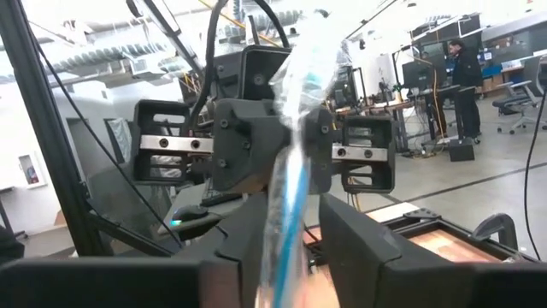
Question: Camera-to-point x=103, y=131 range? Measure in m. Digits only.
Answer: 4.86

Question: hey which is further back, point x=467, y=186 or point x=437, y=133
Answer: point x=437, y=133

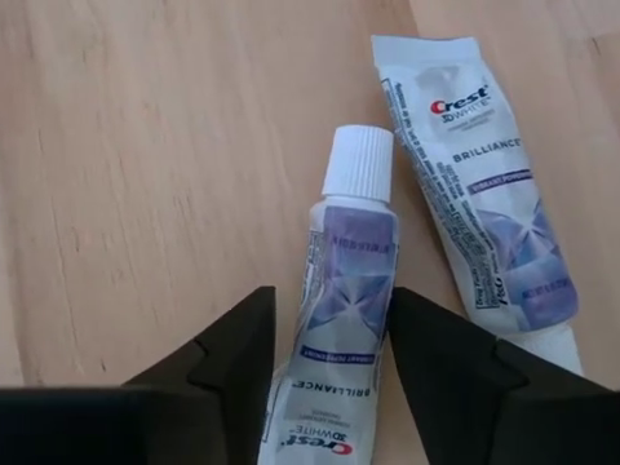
Question: Camera-to-capped tube near x=353, y=286 range? Measure in m. Digits only.
Answer: 0.10

Question: hey which is further back, point x=18, y=426 or point x=186, y=351
Answer: point x=186, y=351

